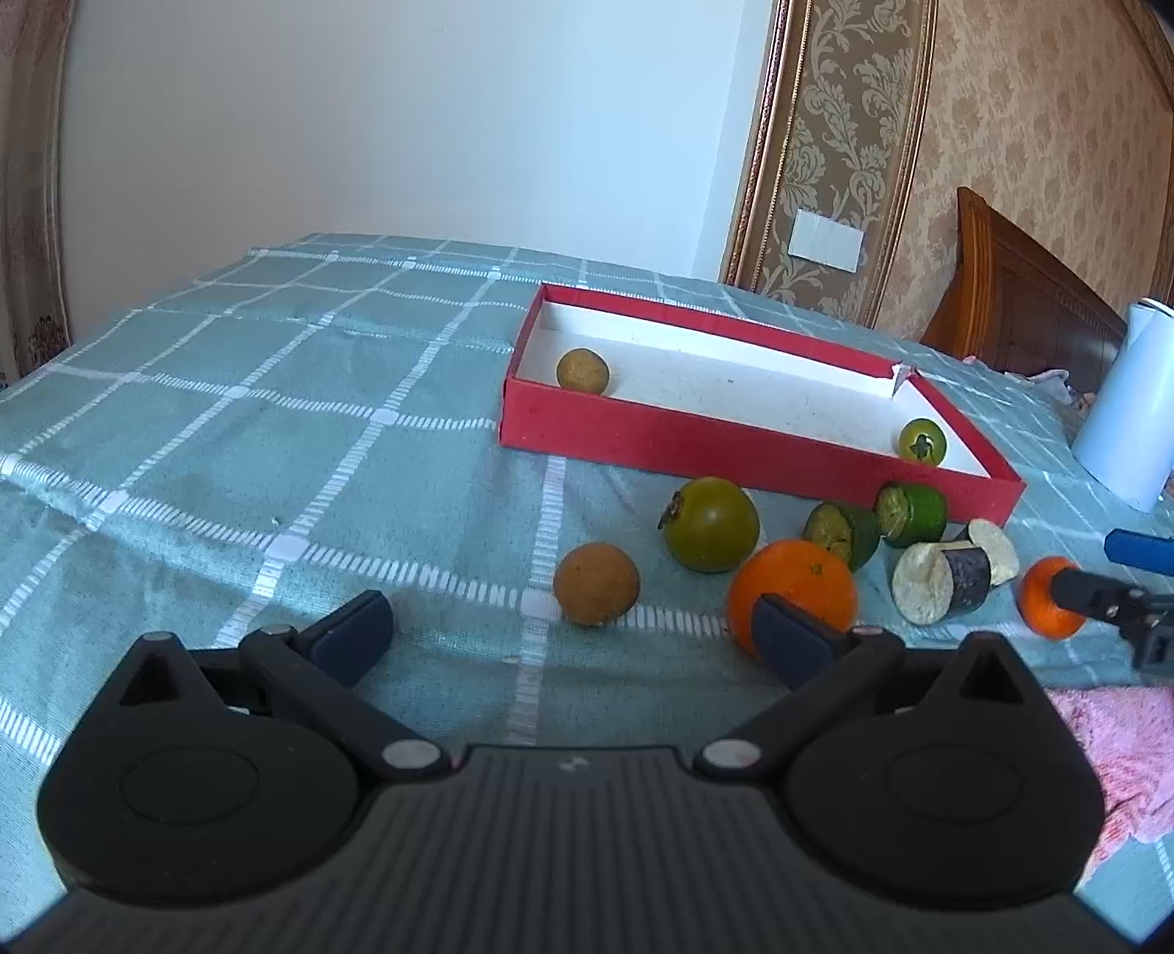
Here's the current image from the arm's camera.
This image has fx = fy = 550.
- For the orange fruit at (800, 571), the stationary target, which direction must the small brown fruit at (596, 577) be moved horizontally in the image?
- right
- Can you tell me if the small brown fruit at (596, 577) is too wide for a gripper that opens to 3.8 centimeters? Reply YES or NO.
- NO
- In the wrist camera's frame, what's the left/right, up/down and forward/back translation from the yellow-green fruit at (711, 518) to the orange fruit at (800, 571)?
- right: 2.2 centimeters, down: 1.4 centimeters, back: 3.0 centimeters
